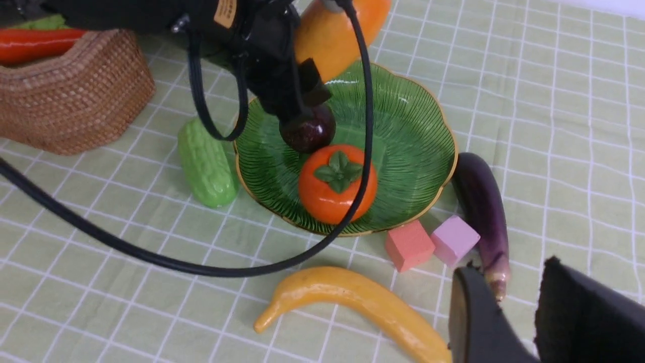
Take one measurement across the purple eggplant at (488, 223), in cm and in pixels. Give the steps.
Physical size ≈ 14.9 cm
Edges: (464, 152), (508, 282)
Size in the image = √((508 − 464)² + (282 − 152)²) = 137 px
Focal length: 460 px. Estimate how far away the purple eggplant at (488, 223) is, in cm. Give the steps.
Depth = focal length × physical size ÷ size in the image = 460 × 14.9 ÷ 137 = 50.0 cm
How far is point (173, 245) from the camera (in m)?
0.48
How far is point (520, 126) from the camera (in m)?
0.58
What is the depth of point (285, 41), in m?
0.33
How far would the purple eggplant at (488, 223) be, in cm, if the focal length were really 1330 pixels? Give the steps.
Depth = focal length × physical size ÷ size in the image = 1330 × 14.9 ÷ 137 = 144.6 cm
